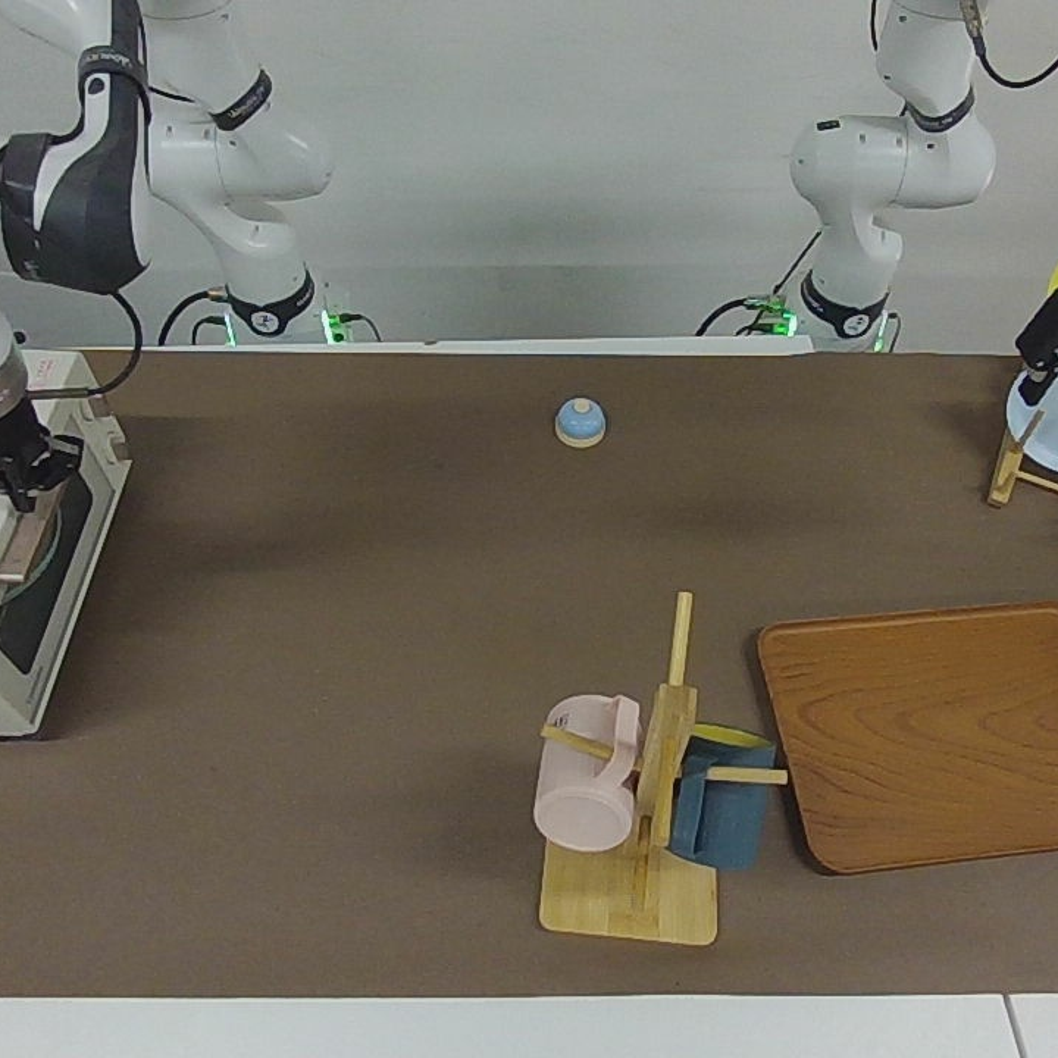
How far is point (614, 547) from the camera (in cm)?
106.1
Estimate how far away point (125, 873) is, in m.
0.838
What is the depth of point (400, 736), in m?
0.922
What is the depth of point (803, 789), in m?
0.889
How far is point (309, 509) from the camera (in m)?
1.085
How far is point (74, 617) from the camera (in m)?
0.954
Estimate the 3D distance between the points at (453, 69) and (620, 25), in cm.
29.1
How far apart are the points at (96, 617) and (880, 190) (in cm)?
105.6
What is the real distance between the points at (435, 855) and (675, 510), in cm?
48.6
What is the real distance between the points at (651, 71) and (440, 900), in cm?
137.3
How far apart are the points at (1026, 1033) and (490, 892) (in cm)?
47.7
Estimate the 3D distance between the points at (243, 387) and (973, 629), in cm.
94.8
